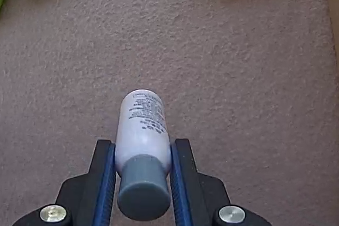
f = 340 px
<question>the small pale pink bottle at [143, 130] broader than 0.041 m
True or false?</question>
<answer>false</answer>
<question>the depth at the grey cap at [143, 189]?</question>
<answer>0.093 m</answer>
